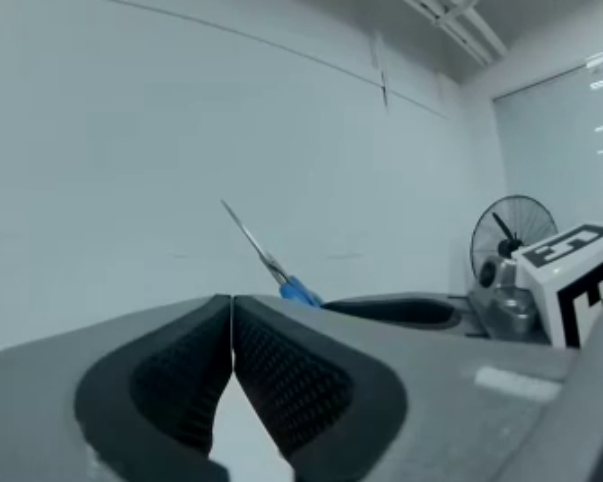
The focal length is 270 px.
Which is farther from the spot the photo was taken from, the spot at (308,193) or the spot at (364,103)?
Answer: the spot at (364,103)
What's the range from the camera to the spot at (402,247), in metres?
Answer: 1.90 m
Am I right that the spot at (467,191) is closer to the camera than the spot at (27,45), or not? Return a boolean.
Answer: false
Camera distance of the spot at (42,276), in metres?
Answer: 0.72 m
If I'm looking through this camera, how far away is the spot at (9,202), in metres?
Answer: 0.62 m
